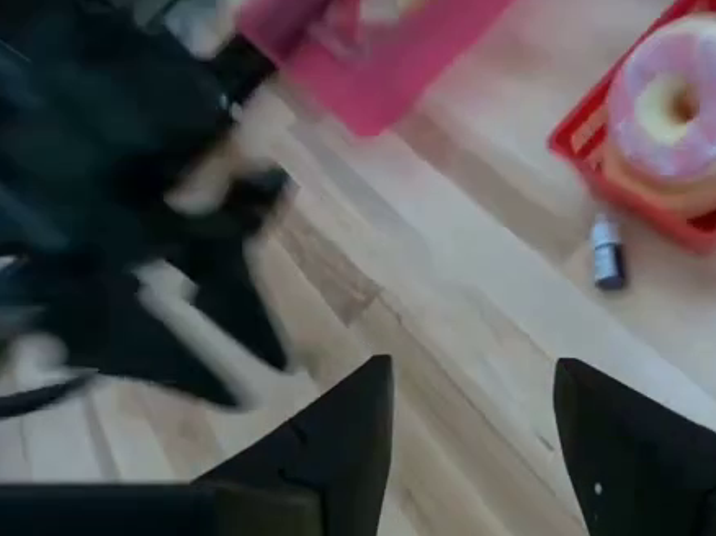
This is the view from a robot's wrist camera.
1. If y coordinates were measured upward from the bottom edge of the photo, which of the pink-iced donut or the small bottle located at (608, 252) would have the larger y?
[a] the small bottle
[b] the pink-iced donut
[b] the pink-iced donut
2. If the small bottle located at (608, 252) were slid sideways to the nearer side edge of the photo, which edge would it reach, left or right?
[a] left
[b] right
[b] right
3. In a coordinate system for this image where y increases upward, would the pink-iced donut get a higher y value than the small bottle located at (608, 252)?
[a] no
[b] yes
[b] yes
